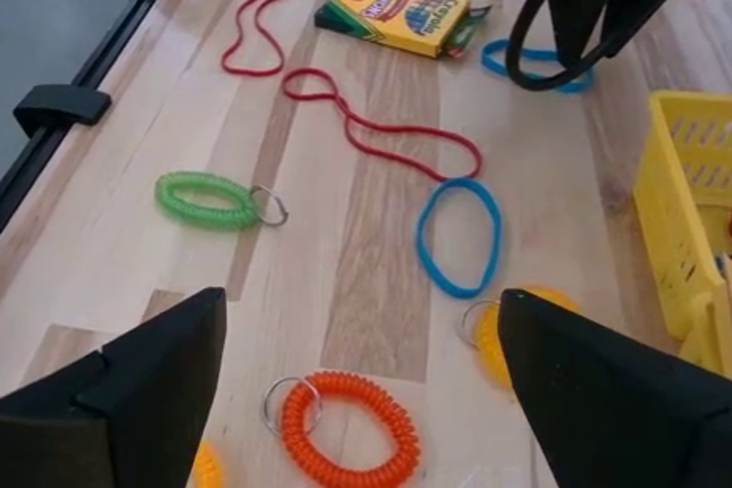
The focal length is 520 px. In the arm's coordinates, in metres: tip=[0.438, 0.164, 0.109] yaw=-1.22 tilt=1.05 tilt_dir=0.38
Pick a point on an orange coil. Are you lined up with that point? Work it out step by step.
Orange coil: pixel (382, 477)
Spot straight below the gripper: (358, 463)
Offset right in the picture ≈ 0.008 m
Offset up in the picture ≈ -0.006 m
Picture right, in the arm's axes = (cos(yaw), sin(yaw)) = (cos(-1.22), sin(-1.22)) = (0.344, -0.939)
Picture up, in the arm's axes = (-sin(yaw), cos(yaw)) = (0.939, 0.344)
Move = offset right × picture right + offset up × picture up = 0.008 × (0.344, -0.939) + (-0.006) × (0.939, 0.344) = (-0.003, -0.010) m
Target = tip + move = (0.438, 0.164) + (-0.003, -0.010) = (0.435, 0.154) m
Length of the move = √((-0.003)² + (-0.010)²) = 0.010 m
Lined up (within 0.02 m)? 0.010 < 0.02, so yes
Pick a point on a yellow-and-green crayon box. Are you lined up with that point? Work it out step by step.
Yellow-and-green crayon box: pixel (403, 15)
Spot straight below the gripper: (358, 463)
Offset right in the picture ≈ 0.047 m
Offset up in the picture ≈ 0.294 m
Picture right, in the arm's axes = (cos(yaw), sin(yaw)) = (cos(-1.22), sin(-1.22)) = (0.344, -0.939)
Picture up, in the arm's axes = (-sin(yaw), cos(yaw)) = (0.939, 0.344)
Move = offset right × picture right + offset up × picture up = 0.047 × (0.344, -0.939) + 0.294 × (0.939, 0.344) = (0.292, 0.057) m
Target = tip + move = (0.438, 0.164) + (0.292, 0.057) = (0.730, 0.221) m
Length of the move = √(0.292² + 0.057²) = 0.298 m
Lined up (within 0.02 m)? 0.298 ≥ 0.02, so no
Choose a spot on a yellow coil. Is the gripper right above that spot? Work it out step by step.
Yellow coil: pixel (484, 347)
Spot straight below the gripper: (358, 463)
Offset right in the picture ≈ 0.056 m
Offset up in the picture ≈ 0.046 m
Picture right, in the arm's axes = (cos(yaw), sin(yaw)) = (cos(-1.22), sin(-1.22)) = (0.344, -0.939)
Picture up, in the arm's axes = (-sin(yaw), cos(yaw)) = (0.939, 0.344)
Move = offset right × picture right + offset up × picture up = 0.056 × (0.344, -0.939) + 0.046 × (0.939, 0.344) = (0.062, -0.037) m
Target = tip + move = (0.438, 0.164) + (0.062, -0.037) = (0.500, 0.127) m
Length of the move = √(0.062² + (-0.037)²) = 0.072 m
Lined up (within 0.02 m)? 0.072 ≥ 0.02, so no
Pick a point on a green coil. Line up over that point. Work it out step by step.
Green coil: pixel (227, 219)
Spot straight below the gripper: (358, 463)
Offset right in the picture ≈ -0.064 m
Offset up in the picture ≈ 0.120 m
Picture right, in the arm's axes = (cos(yaw), sin(yaw)) = (cos(-1.22), sin(-1.22)) = (0.344, -0.939)
Picture up, in the arm's axes = (-sin(yaw), cos(yaw)) = (0.939, 0.344)
Move = offset right × picture right + offset up × picture up = -0.064 × (0.344, -0.939) + 0.120 × (0.939, 0.344) = (0.091, 0.101) m
Target = tip + move = (0.438, 0.164) + (0.091, 0.101) = (0.529, 0.265) m
Length of the move = √(0.091² + 0.101²) = 0.136 m
Lined up before moving (within 0.02 m)? 0.136 ≥ 0.02, so no
